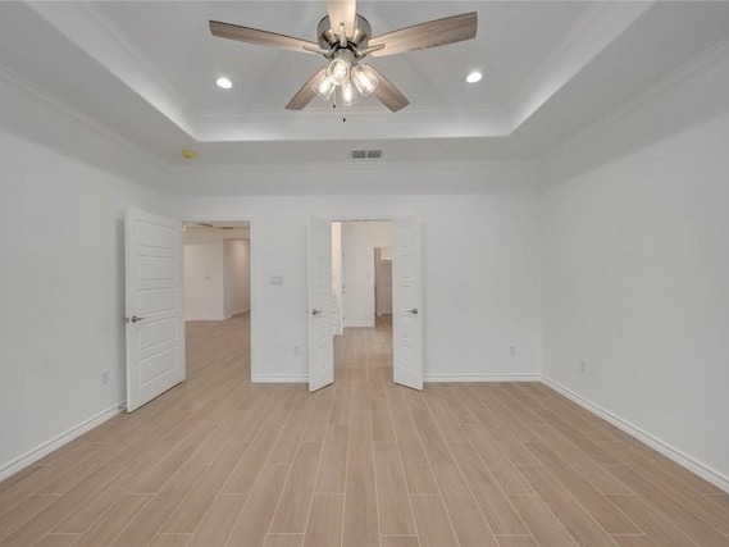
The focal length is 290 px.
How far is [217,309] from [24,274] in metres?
6.63

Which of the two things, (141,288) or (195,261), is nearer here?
(141,288)

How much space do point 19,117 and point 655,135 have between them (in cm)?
487

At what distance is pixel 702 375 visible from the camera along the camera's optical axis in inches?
85.3

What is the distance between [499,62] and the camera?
8.18 feet

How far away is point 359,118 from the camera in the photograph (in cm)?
310

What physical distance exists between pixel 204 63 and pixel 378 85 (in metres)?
1.55

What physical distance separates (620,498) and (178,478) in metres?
2.90

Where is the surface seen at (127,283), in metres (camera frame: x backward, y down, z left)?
(-2.78, 0.11, 2.44)

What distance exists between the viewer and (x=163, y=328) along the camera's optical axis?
3270 millimetres

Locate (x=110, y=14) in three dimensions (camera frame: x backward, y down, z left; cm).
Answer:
(-182, -173, 171)

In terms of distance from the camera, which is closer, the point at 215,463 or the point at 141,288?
the point at 215,463

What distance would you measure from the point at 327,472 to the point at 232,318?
7.59 metres

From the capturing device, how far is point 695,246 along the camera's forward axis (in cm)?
220

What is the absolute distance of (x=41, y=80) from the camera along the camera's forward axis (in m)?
1.98

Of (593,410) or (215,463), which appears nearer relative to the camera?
(215,463)

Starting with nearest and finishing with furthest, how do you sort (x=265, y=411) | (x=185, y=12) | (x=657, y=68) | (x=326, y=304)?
(x=185, y=12), (x=657, y=68), (x=265, y=411), (x=326, y=304)

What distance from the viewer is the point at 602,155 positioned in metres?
2.92

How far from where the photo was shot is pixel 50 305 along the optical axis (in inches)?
85.4

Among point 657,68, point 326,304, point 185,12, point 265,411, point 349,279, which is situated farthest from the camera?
point 349,279

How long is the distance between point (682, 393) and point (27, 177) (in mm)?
5153

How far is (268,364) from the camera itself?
3716mm

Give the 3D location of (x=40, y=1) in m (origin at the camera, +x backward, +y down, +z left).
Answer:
(-1.49, -1.52, 1.82)
